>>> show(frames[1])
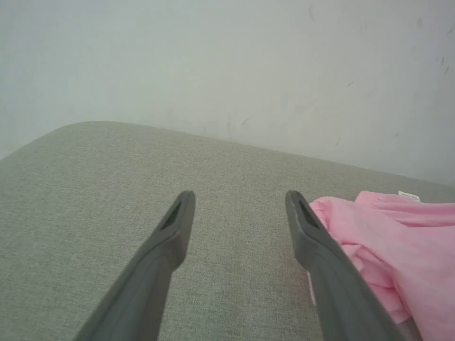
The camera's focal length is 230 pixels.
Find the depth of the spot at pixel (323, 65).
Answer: 46.3 cm
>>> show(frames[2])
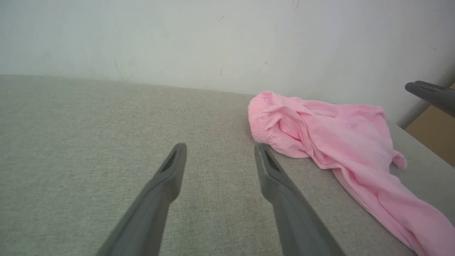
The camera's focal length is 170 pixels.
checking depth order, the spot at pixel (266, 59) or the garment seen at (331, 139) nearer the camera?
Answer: The garment seen at (331, 139)
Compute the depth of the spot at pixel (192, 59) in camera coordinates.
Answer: 46.8 cm
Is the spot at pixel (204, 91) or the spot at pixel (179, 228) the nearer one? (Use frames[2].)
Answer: The spot at pixel (179, 228)
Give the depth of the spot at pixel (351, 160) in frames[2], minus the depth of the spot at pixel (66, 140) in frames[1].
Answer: -16.3 cm
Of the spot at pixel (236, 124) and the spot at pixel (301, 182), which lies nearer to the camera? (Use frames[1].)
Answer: The spot at pixel (301, 182)
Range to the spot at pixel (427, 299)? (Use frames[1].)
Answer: 15.9 cm
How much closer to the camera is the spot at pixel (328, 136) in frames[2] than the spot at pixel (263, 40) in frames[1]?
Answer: 22.1 cm
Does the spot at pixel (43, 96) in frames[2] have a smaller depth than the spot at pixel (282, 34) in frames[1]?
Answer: Yes
